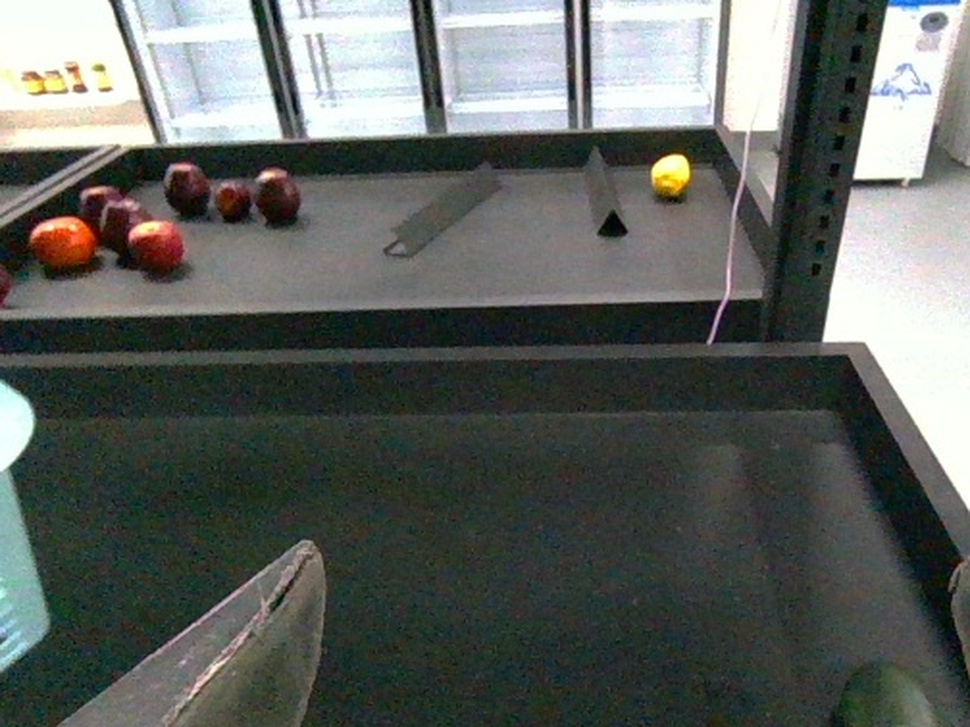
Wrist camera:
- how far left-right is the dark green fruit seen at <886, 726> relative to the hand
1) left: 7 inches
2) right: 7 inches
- 2) right: 7 inches
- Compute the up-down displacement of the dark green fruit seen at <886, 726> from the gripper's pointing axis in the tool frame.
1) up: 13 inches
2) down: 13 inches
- 2) down: 13 inches
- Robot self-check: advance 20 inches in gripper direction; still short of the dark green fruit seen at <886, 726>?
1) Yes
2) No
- 2) No
